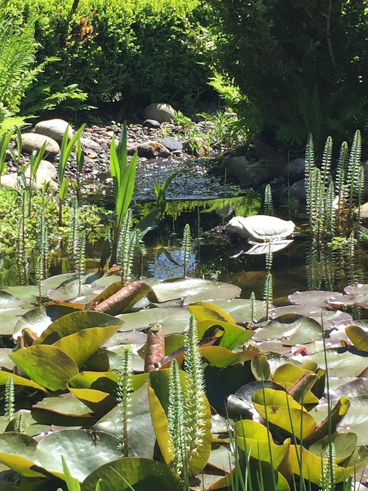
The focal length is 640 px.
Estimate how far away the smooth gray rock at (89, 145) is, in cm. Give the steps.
Endpoints: (81, 142), (101, 147)
True size ≈ 24.5 cm
Size in the image = √((101 − 81)² + (147 − 142)²) = 21 px
Depth = focal length × true size ÷ size in the image = 640 × 24.5 ÷ 21 = 746.7 cm
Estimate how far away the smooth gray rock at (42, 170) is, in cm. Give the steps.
Endpoints: (28, 166), (57, 171)
True size ≈ 27.8 cm
Size in the image = √((57 − 28)² + (171 − 166)²) = 29 px
Depth = focal length × true size ÷ size in the image = 640 × 27.8 ÷ 29 = 613.5 cm
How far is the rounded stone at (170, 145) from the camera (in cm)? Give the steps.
Endpoints: (158, 140), (182, 149)
True size ≈ 31.8 cm
Size in the image = √((182 − 158)² + (149 − 140)²) = 26 px
Depth = focal length × true size ÷ size in the image = 640 × 31.8 ÷ 26 = 782.8 cm
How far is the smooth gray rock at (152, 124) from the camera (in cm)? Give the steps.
Endpoints: (143, 122), (161, 125)
True size ≈ 25.6 cm
Size in the image = √((161 − 143)² + (125 − 122)²) = 18 px
Depth = focal length × true size ÷ size in the image = 640 × 25.6 ÷ 18 = 910.2 cm
